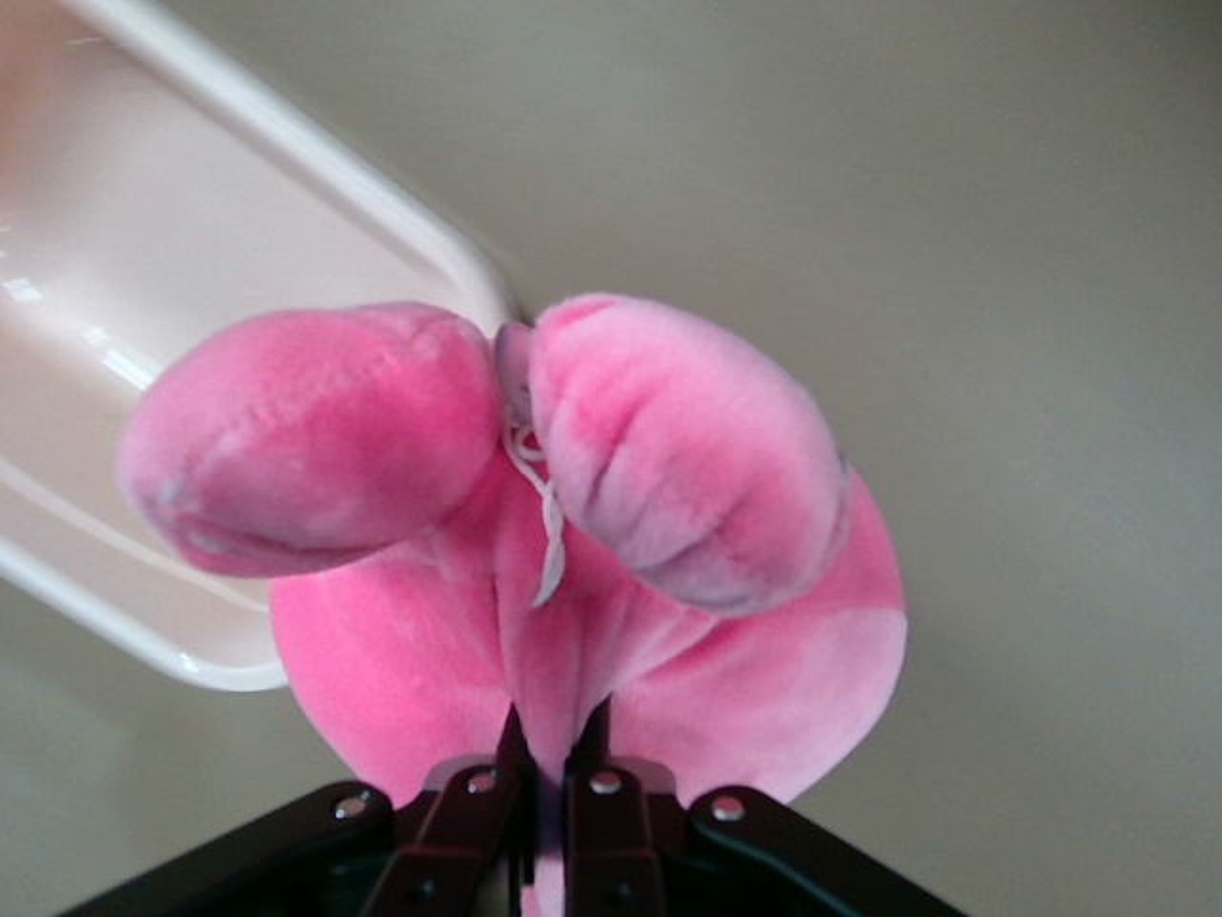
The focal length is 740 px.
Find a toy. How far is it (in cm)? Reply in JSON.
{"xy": [650, 478], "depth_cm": 14.0}
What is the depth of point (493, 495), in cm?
16.1
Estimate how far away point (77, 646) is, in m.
0.493
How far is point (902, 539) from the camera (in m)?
0.448
